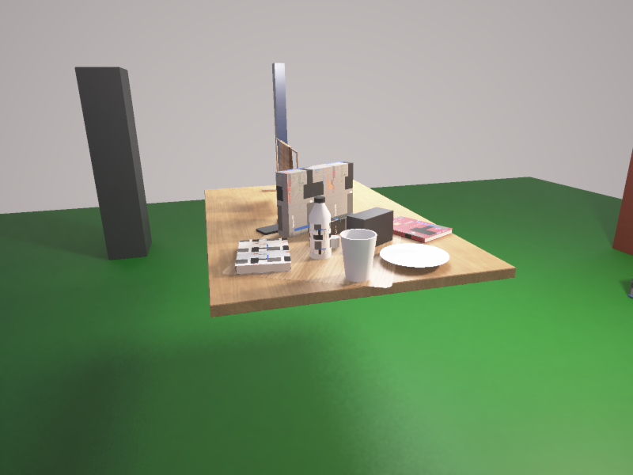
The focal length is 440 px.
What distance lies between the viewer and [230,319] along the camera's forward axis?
8.537 feet

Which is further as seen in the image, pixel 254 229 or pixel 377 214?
pixel 254 229

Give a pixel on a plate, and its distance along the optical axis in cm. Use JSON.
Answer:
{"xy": [415, 255], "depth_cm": 122.0}

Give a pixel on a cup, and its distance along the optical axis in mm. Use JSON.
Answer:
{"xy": [358, 253], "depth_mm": 1030}

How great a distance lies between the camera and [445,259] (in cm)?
115.6

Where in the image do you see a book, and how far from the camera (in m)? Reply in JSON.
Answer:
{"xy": [418, 229], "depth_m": 1.407}

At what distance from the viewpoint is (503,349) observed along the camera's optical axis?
2249mm

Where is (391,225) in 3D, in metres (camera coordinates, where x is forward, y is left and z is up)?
(1.338, -0.230, 0.038)

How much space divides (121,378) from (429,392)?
1437 mm

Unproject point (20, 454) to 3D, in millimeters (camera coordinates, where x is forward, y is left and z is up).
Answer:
(1636, 1113, -816)

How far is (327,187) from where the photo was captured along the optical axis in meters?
1.469

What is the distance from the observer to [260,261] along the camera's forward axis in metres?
1.139

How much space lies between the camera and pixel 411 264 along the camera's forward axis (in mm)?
1153

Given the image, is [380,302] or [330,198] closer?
[330,198]

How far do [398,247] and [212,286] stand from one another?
536 millimetres

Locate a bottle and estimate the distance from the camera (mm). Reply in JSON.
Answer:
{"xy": [320, 230], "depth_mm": 1187}

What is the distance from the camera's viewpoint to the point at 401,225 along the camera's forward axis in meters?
1.461

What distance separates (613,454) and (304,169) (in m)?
1.524

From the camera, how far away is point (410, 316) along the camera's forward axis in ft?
8.535

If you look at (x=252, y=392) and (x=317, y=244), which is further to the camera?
(x=252, y=392)

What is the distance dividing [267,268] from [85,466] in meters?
1.126
